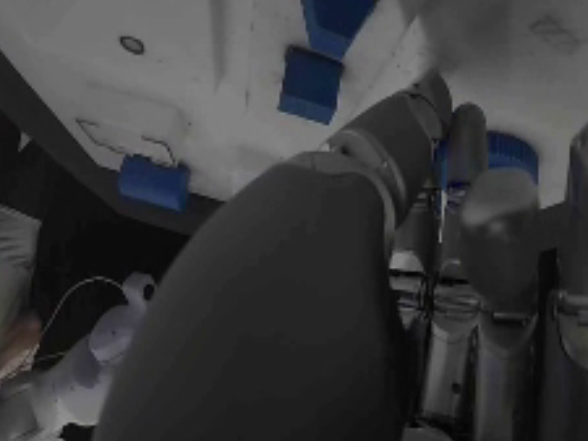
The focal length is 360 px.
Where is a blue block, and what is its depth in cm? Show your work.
Location: (335, 6)
Edges: (301, 0), (358, 26)
Span in the image = sqrt((358 - 301)^2 + (26 - 0)^2) = 63 px
Physical span ≈ 1.7 cm
Depth = focal length * physical span / span in the image = 360 * 1.7 / 63 = 9.7 cm
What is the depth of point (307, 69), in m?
0.127
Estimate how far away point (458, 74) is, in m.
0.135
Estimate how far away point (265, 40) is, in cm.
12.6
